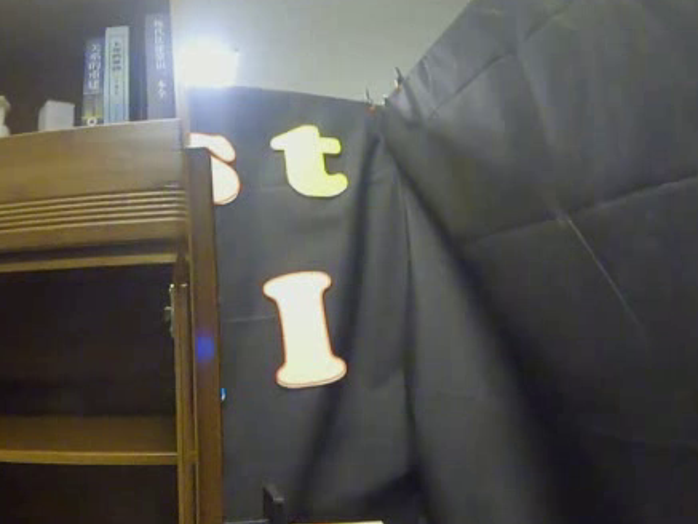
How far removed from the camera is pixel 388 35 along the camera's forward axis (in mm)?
1715

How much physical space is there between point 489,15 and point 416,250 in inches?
26.62

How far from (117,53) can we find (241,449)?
0.946 metres

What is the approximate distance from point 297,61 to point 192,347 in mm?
1717

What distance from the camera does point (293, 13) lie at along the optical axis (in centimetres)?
173.3

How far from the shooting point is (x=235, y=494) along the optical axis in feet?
3.386

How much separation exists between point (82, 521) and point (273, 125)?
1.296 metres

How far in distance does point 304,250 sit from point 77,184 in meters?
0.856

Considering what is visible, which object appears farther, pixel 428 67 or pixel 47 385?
pixel 428 67

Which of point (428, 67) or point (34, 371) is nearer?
point (34, 371)

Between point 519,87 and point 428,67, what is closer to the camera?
point 519,87

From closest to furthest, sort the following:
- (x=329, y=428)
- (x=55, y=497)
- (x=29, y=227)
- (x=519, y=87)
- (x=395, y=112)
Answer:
(x=29, y=227) < (x=55, y=497) < (x=519, y=87) < (x=329, y=428) < (x=395, y=112)

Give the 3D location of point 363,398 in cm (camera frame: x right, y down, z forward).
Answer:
(4.6, 36.2, 119.2)

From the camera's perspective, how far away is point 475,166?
1076 mm

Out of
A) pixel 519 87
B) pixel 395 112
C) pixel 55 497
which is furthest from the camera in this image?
pixel 395 112

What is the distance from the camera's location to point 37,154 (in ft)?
1.485

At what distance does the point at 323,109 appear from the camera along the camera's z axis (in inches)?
62.66

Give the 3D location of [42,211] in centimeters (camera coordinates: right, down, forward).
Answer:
(-29.4, -6.6, 43.7)

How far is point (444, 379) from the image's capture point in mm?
1099

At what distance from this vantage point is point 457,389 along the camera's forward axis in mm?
1066

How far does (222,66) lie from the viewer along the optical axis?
159.0cm

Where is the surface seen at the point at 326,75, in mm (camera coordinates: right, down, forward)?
(-31, -744, 1728)

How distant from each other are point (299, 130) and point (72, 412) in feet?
3.673
